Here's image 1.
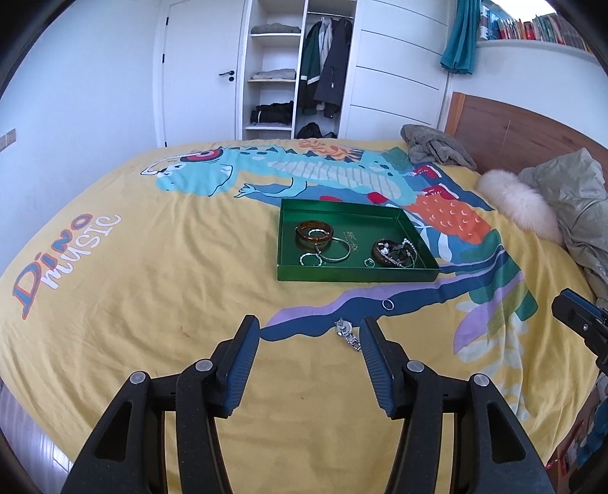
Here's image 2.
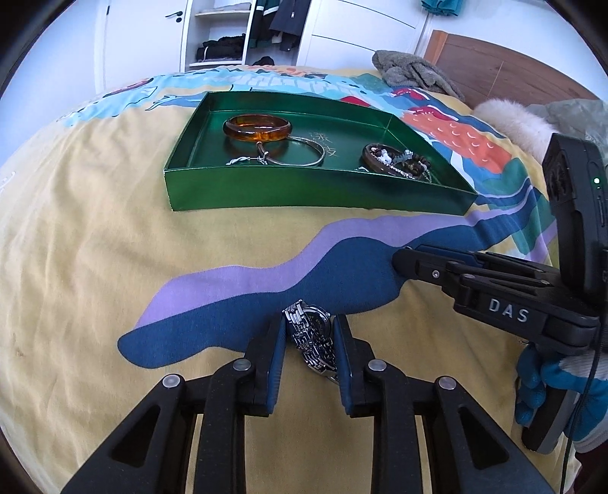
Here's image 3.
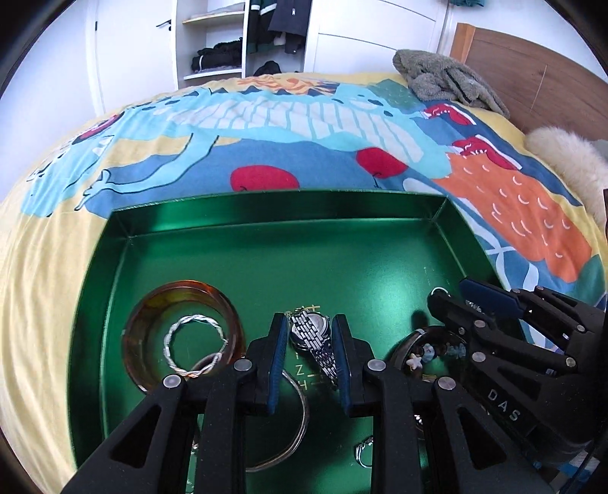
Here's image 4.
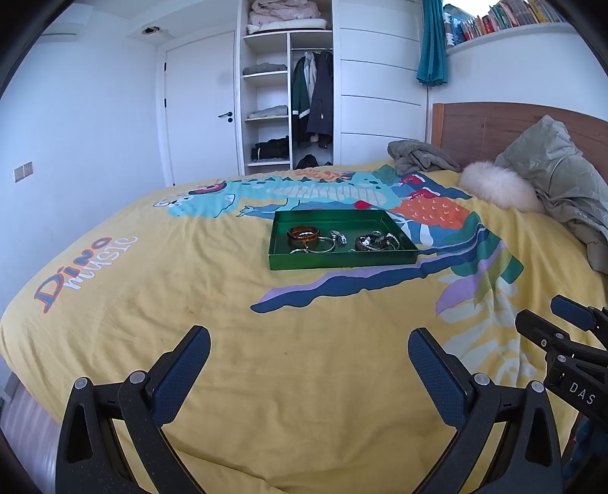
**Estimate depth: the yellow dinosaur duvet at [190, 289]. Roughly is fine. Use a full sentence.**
In this image, the depth of the yellow dinosaur duvet at [190, 289] is roughly 0.39 meters.

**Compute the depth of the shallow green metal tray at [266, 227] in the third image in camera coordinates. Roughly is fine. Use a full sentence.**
In camera coordinates, the shallow green metal tray at [266, 227] in the third image has a depth of 0.18 meters.

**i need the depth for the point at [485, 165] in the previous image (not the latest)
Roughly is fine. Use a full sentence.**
The camera sees the point at [485, 165] in the previous image (not the latest) at a depth of 0.28 meters.

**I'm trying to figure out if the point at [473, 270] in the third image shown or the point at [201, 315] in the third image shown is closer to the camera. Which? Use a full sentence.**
Checking the point at [473, 270] in the third image shown against the point at [201, 315] in the third image shown, the one with less depth is the point at [201, 315] in the third image shown.

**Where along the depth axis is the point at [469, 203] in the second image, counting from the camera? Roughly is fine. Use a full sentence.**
The camera sees the point at [469, 203] in the second image at a depth of 0.21 meters.

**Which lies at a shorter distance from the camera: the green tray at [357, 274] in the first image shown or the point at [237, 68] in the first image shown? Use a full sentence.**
Between the green tray at [357, 274] in the first image shown and the point at [237, 68] in the first image shown, the one more in the foreground is the green tray at [357, 274] in the first image shown.

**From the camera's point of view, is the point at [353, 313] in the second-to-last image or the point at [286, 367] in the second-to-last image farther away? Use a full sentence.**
Checking the point at [286, 367] in the second-to-last image against the point at [353, 313] in the second-to-last image, the farther from the camera turns out to be the point at [353, 313] in the second-to-last image.

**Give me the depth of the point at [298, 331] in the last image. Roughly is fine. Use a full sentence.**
Looking through the camera, the point at [298, 331] in the last image is about 0.32 meters away.

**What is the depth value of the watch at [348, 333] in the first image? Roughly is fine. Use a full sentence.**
The scene depth at the watch at [348, 333] in the first image is 0.31 meters.

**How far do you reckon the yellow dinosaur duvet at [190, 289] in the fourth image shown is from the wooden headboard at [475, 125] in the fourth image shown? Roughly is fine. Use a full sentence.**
The straight-line distance between the yellow dinosaur duvet at [190, 289] in the fourth image shown and the wooden headboard at [475, 125] in the fourth image shown is 1.40 meters.

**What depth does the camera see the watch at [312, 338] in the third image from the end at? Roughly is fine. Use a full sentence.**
The scene depth at the watch at [312, 338] in the third image from the end is 0.11 meters.

